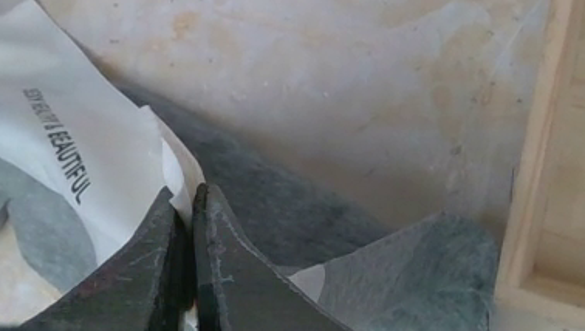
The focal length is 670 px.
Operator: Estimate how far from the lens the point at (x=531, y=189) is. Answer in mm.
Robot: 200 millimeters
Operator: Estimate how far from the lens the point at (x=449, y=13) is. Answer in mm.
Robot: 257 millimeters
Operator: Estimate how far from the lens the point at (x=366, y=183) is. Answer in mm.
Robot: 266 millimeters
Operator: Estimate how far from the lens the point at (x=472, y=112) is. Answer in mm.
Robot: 252 millimeters
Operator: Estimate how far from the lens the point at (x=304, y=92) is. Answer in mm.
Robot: 277 millimeters
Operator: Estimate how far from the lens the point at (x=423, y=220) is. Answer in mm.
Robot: 249 millimeters
